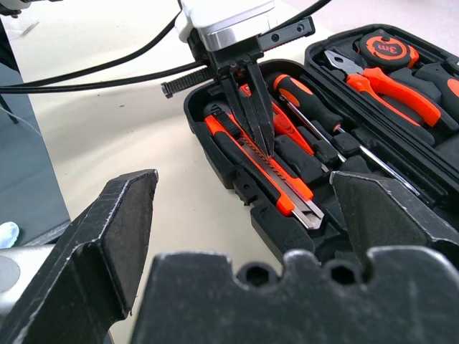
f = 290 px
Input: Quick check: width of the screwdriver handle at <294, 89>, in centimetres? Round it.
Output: Roughly 2 cm.
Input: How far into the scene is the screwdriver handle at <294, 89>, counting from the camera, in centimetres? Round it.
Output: Roughly 28 cm.
